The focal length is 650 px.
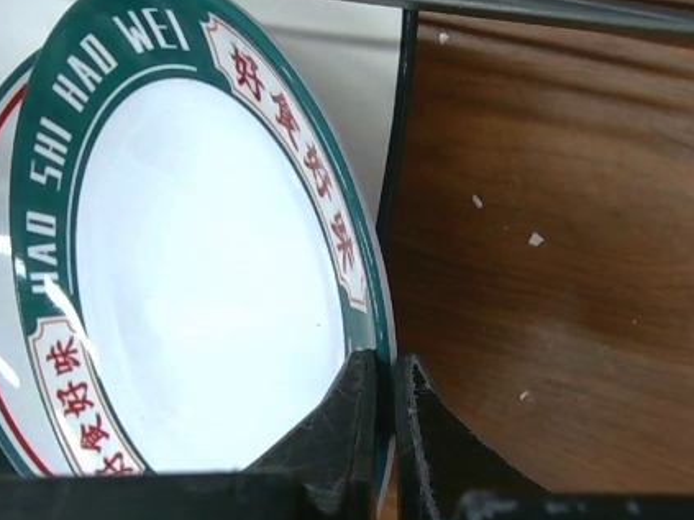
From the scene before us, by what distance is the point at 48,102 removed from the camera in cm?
23.9

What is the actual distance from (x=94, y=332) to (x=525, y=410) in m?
0.18

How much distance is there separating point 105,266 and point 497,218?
0.15 meters

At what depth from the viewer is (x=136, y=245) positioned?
0.24 meters

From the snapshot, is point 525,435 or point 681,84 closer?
point 681,84

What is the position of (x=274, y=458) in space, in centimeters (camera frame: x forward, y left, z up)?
(8.6, 1.0, -2.6)

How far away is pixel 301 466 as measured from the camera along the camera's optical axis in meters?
0.08

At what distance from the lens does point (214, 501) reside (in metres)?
0.03

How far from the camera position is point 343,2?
7.69 inches

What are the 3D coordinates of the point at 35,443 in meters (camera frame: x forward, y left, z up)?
(0.272, 0.128, -0.076)

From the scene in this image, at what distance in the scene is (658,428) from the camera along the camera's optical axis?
23.2 cm

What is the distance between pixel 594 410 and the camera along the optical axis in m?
0.24

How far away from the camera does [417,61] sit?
0.849ft

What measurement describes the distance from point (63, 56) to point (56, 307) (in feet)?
0.33

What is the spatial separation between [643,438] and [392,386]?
156 millimetres

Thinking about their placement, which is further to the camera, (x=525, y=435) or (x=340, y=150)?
(x=525, y=435)

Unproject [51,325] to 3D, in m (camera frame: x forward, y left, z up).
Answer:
(0.271, 0.120, -0.027)

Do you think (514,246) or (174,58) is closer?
(174,58)

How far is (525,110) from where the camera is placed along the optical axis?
241 mm

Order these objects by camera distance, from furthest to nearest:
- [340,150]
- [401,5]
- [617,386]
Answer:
[617,386], [401,5], [340,150]

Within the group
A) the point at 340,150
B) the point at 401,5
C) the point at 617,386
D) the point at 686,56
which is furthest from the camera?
the point at 617,386

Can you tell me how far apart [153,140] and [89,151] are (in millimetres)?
36

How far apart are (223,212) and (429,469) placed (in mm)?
146
